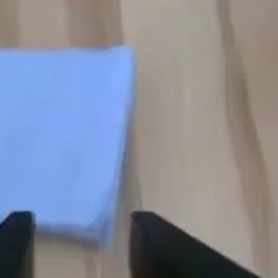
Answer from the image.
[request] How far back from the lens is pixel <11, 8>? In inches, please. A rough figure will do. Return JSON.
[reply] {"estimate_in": 10}
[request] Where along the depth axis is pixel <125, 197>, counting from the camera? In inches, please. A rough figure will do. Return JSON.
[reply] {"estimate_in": 9}
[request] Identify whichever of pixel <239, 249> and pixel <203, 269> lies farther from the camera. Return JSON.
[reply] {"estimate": "pixel <239, 249>"}
